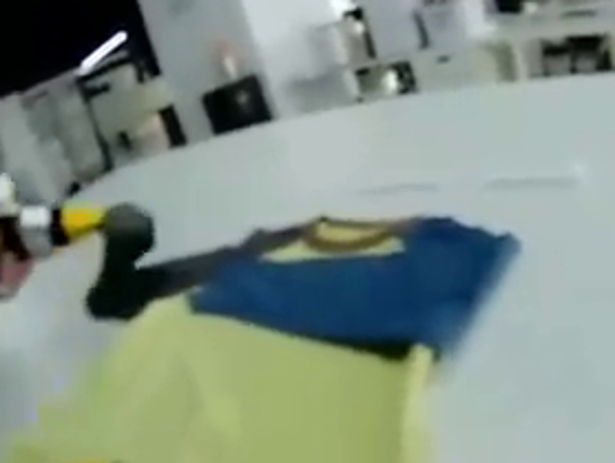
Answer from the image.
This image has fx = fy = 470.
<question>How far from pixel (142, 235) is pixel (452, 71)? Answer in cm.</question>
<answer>Looks like 221.2 cm.</answer>
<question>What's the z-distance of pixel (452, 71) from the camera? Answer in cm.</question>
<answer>Maybe 230.8 cm.</answer>
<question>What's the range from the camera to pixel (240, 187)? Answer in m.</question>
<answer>It's 0.856 m away.</answer>
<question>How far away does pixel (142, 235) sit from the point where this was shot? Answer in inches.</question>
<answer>Estimated at 20.0 in.</answer>
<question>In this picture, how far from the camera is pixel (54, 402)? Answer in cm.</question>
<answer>Close to 39.4 cm.</answer>
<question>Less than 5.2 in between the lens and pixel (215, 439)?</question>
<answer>no</answer>
